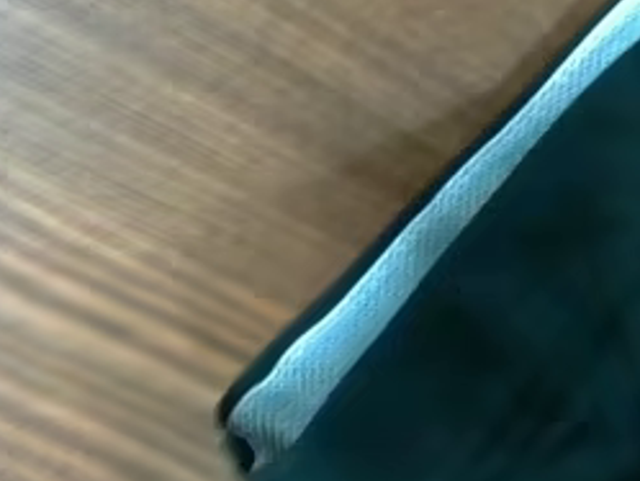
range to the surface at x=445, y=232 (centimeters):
18
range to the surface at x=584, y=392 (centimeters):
20
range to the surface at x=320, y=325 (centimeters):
19
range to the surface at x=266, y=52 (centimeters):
17
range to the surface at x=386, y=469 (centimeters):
20
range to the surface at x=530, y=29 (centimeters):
17
